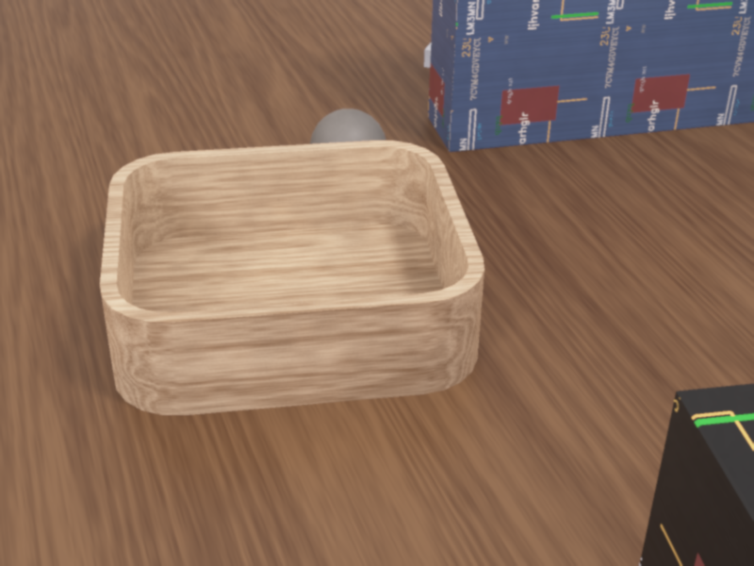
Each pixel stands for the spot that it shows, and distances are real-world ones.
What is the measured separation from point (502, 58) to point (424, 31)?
0.233 meters

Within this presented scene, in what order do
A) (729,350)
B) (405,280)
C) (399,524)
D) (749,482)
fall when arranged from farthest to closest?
(405,280), (729,350), (399,524), (749,482)

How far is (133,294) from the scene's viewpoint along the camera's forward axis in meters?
0.634

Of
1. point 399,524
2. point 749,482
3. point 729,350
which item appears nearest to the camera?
point 749,482

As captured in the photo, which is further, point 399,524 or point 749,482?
point 399,524

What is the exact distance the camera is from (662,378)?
1.911 ft

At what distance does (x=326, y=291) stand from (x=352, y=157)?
88mm

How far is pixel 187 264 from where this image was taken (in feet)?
2.166

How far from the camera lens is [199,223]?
0.682 m

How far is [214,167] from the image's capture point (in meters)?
0.662

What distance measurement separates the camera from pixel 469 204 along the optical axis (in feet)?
2.392

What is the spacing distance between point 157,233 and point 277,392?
0.559ft

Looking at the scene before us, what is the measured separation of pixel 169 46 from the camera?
939 millimetres

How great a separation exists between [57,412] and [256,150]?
7.88 inches

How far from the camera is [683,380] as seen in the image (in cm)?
58.1

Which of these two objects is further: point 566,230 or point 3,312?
point 566,230

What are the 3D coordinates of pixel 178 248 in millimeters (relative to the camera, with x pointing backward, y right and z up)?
(-675, -120, 21)

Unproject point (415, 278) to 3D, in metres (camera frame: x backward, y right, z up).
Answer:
(-0.651, 0.022, 0.002)

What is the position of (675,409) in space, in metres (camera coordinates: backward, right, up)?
(-0.316, 0.084, -0.036)

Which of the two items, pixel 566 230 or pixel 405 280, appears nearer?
pixel 405 280

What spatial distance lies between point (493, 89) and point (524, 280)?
172 millimetres

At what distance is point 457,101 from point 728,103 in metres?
0.208

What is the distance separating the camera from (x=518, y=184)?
29.59 inches
